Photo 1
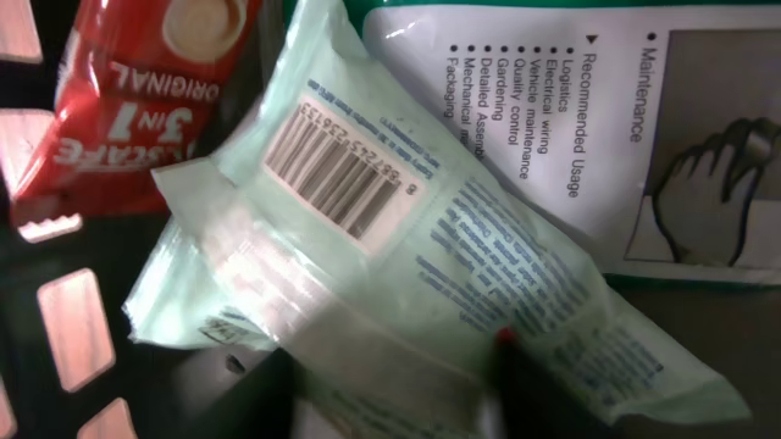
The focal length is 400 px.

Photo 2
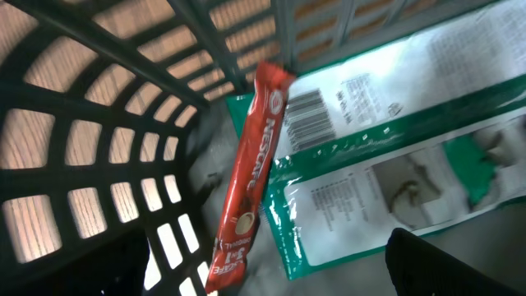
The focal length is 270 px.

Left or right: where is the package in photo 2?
Right.

